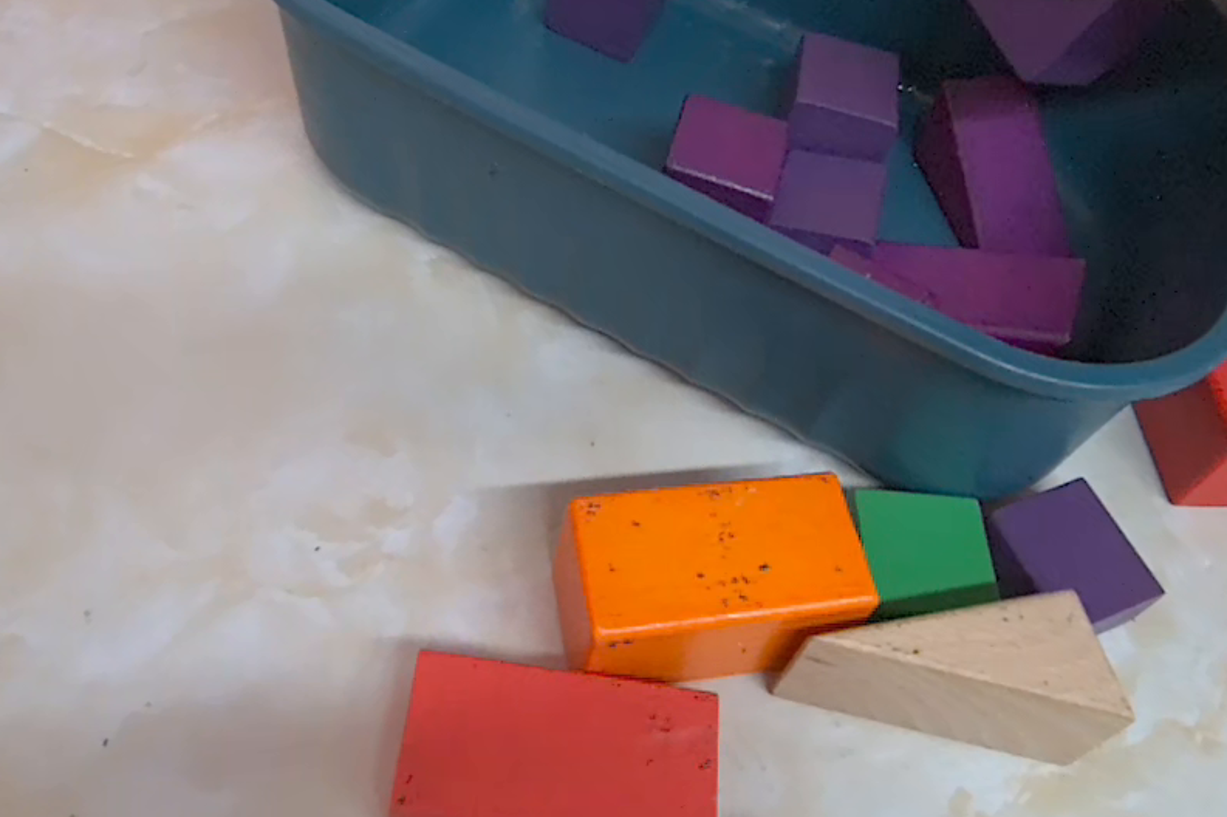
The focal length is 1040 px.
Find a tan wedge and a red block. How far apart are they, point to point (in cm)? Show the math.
Tan wedge: at (955, 676), depth ≈ 19.9 cm
Red block: at (557, 755), depth ≈ 19.3 cm
Offset in the image plane ≈ 7.7 cm
Depth offset = 19.9 − 19.3 = 0.6 cm
Total distance = √(offset in the image plane² + depth offset²) = √(7.7² + 0.6²) = 7.7 cm
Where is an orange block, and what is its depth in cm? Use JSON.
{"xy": [717, 571], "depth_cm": 20.3}
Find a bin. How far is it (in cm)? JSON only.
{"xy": [577, 218], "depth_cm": 23.0}
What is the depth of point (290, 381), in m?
0.246
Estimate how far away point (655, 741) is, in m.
0.197
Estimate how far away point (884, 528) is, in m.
0.229
